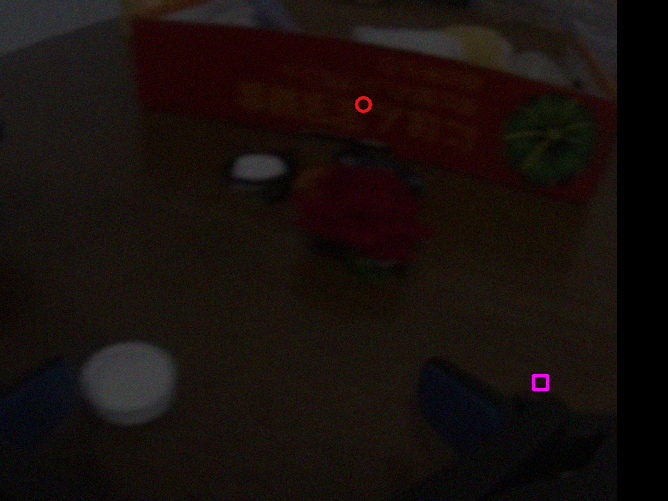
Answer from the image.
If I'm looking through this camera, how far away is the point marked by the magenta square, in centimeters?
19.1 centimetres
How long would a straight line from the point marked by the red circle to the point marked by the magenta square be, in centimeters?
20.1 centimetres
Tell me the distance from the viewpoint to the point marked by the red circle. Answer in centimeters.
32.3 centimetres
